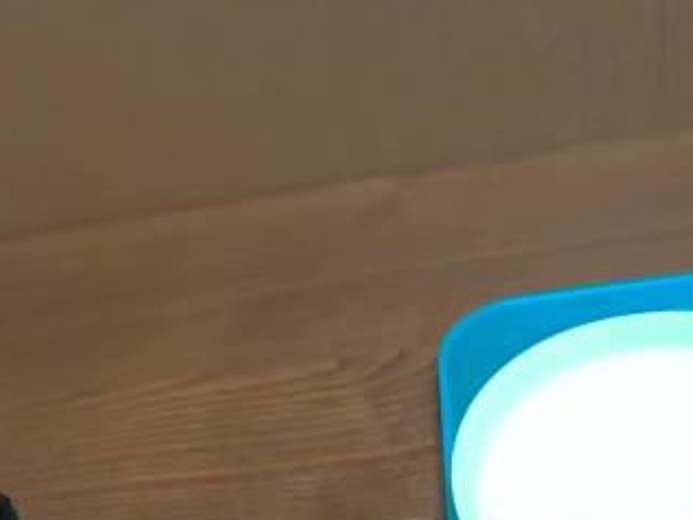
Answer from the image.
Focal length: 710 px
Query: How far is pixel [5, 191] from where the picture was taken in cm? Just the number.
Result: 67.1
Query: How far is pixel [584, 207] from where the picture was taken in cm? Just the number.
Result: 49.6
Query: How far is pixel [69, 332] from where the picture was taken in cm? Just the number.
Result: 50.3
